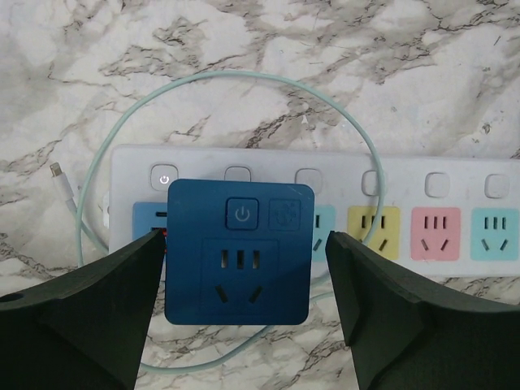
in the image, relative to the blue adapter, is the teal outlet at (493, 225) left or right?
right
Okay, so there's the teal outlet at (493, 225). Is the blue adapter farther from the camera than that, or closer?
closer
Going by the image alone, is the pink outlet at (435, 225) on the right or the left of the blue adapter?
right
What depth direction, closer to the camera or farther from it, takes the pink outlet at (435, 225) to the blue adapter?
closer
